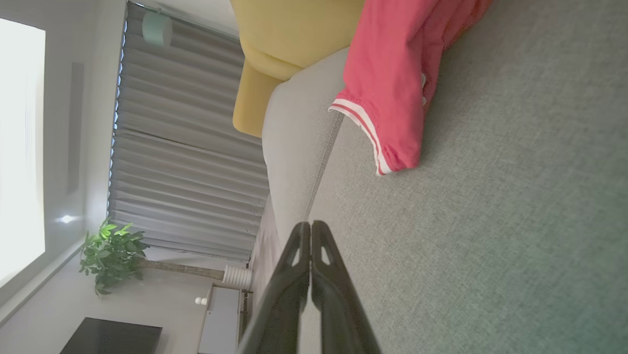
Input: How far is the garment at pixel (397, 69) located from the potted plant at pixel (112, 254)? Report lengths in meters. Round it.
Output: distance from the garment at pixel (397, 69) to the potted plant at pixel (112, 254) is roughly 3.76 meters
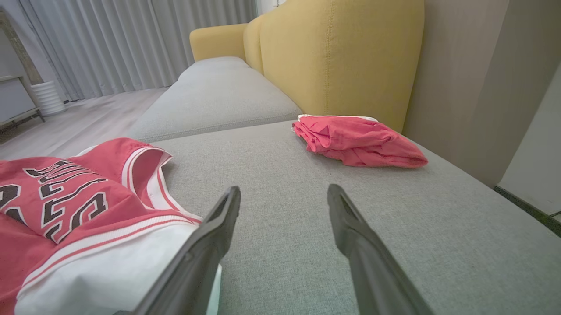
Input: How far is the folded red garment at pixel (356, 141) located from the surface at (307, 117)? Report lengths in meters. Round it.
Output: distance from the folded red garment at pixel (356, 141) to the surface at (307, 117) is roughly 0.12 meters
